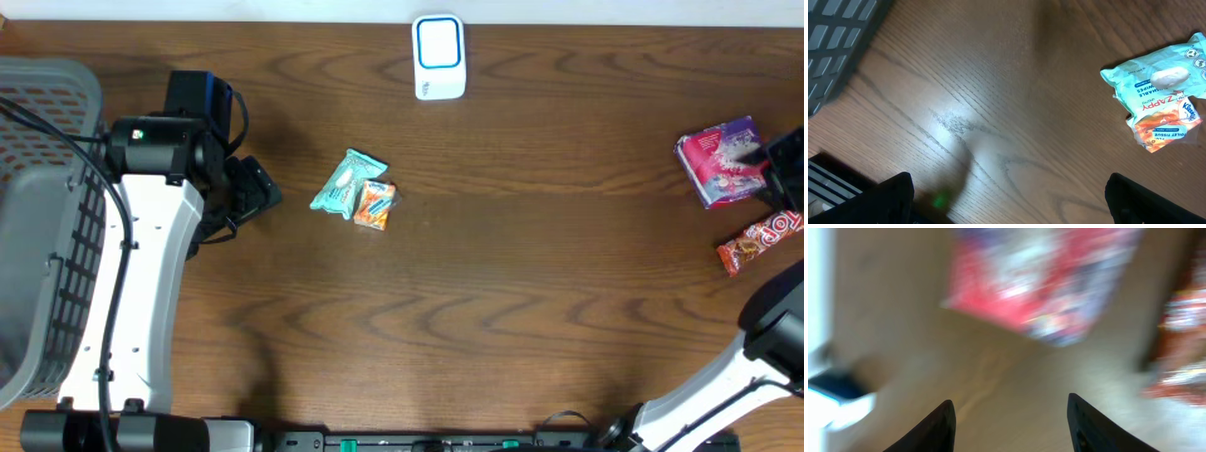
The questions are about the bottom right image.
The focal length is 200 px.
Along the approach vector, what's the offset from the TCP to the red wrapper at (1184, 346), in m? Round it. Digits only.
0.07
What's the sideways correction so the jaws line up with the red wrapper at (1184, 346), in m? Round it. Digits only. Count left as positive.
-0.15
